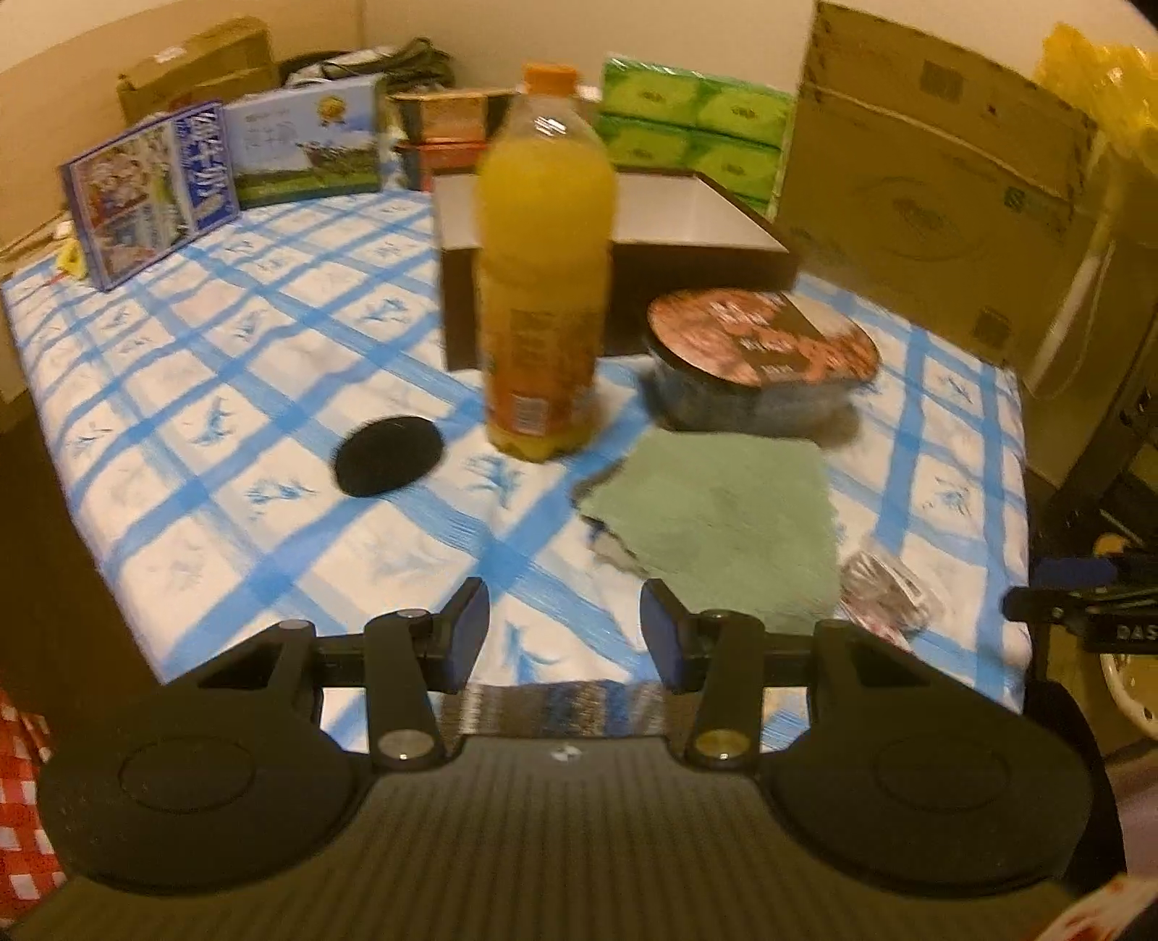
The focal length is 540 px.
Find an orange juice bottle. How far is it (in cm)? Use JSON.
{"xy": [544, 211], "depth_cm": 27.6}
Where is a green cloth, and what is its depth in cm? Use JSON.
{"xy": [729, 517], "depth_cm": 31.1}
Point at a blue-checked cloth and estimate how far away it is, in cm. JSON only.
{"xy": [199, 397], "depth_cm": 42.5}
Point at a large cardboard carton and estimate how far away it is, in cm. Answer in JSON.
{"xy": [934, 187], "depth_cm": 49.9}
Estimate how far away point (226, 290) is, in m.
0.56
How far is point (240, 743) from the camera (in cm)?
5.3
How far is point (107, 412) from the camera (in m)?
0.40
